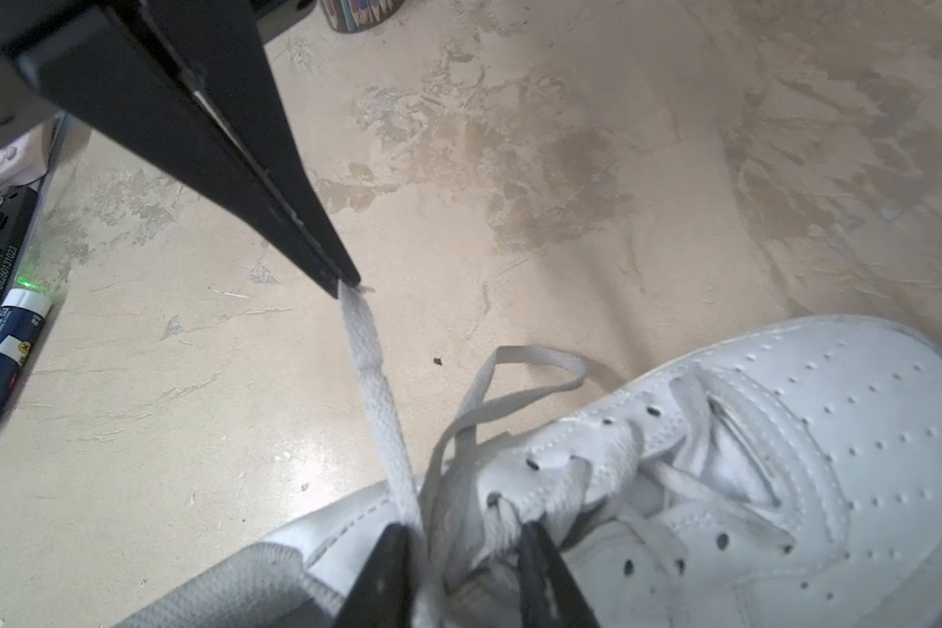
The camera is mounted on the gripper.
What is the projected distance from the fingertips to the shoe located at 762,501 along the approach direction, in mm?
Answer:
19 mm
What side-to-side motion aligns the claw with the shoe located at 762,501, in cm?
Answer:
Right: 8.1 cm
